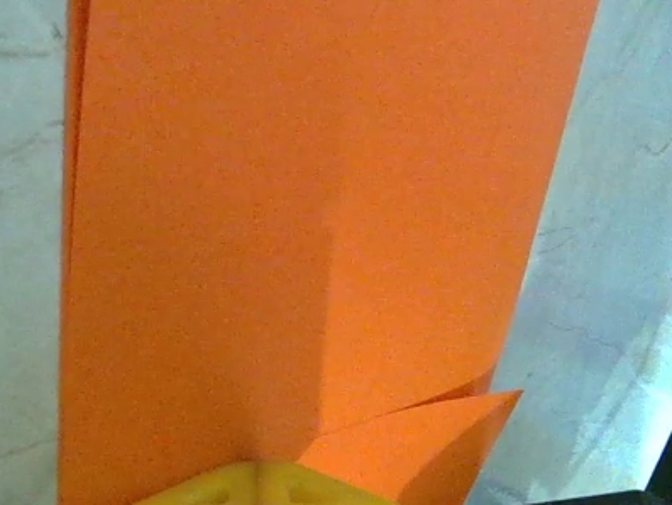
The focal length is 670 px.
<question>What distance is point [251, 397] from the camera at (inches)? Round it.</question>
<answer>3 in</answer>
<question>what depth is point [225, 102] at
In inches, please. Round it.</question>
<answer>3 in</answer>
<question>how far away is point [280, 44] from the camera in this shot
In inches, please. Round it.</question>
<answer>3 in</answer>
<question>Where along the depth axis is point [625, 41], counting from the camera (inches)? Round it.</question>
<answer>6 in</answer>
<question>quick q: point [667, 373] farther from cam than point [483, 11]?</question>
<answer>yes</answer>
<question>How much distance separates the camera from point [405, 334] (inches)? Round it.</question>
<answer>4 in</answer>
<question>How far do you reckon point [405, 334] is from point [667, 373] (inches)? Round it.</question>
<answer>9 in</answer>
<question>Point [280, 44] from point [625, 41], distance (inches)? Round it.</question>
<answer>4 in</answer>
